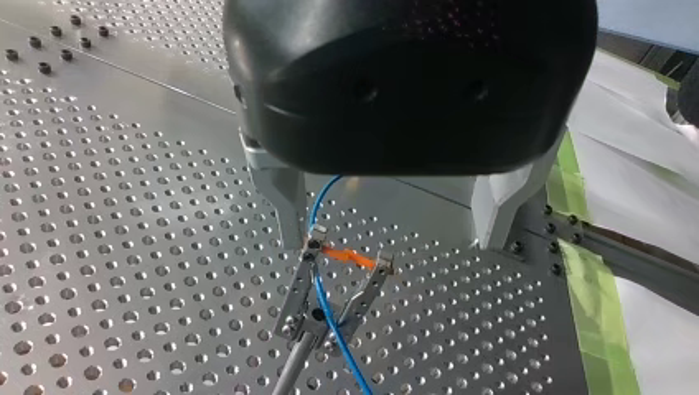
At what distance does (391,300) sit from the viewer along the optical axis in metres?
0.38

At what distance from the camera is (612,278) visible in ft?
1.59

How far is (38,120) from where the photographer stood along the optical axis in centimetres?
40.1

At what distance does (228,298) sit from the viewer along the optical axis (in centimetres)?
34.0

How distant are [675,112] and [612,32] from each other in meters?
0.21

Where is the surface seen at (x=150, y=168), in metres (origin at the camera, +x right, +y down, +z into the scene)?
(-0.163, -0.036, 0.402)

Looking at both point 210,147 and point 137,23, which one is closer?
point 210,147

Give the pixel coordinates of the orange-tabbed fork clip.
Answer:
[345, 255]

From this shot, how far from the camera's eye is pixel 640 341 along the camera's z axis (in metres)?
0.44

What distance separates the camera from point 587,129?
0.74 metres

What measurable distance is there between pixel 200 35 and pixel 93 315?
0.38 m

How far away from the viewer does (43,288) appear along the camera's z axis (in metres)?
0.30

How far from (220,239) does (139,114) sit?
0.511ft

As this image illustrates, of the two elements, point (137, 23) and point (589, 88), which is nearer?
point (137, 23)

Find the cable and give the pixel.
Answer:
[317, 288]

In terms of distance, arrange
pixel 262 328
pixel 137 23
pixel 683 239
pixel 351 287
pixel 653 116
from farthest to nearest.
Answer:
pixel 653 116 > pixel 683 239 > pixel 137 23 > pixel 351 287 > pixel 262 328

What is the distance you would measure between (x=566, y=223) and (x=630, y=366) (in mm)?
167

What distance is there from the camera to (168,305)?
12.75 inches

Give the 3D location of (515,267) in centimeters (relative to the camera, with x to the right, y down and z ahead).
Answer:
(14.7, 5.0, 46.0)
